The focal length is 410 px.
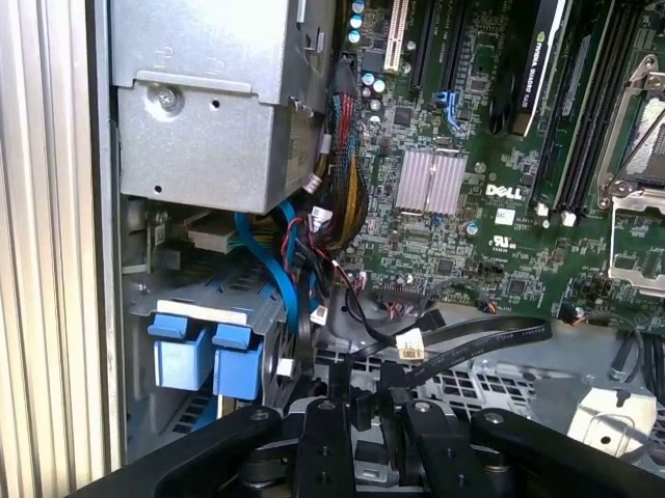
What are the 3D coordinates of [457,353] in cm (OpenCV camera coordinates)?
(5.9, 4.8, 19.6)

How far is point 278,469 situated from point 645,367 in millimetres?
354

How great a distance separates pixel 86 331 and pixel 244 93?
0.127 m

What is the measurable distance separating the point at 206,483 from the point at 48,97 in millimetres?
151

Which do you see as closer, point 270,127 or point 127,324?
point 270,127

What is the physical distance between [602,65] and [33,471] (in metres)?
0.406

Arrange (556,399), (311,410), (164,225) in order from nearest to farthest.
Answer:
(311,410) < (164,225) < (556,399)

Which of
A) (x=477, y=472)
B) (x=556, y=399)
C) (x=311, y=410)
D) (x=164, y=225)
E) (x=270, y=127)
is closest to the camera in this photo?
(x=477, y=472)

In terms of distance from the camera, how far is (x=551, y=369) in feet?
1.145

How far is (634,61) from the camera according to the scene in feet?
0.872

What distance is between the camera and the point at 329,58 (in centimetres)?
26.6

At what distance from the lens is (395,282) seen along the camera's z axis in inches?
12.75

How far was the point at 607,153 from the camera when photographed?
0.932 feet

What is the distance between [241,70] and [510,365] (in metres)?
0.319

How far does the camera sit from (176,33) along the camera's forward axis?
0.150 metres

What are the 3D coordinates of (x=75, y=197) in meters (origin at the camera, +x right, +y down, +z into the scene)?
(-0.105, -0.023, 0.166)

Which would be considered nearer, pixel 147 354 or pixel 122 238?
pixel 122 238

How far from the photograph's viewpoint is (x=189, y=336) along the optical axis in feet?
0.663

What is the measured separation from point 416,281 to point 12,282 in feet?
0.825

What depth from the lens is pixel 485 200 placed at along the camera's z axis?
30.1cm

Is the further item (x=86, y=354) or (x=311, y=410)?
(x=86, y=354)

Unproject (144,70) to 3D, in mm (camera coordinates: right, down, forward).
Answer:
(-71, -70, 155)

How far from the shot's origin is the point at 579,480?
0.081 metres
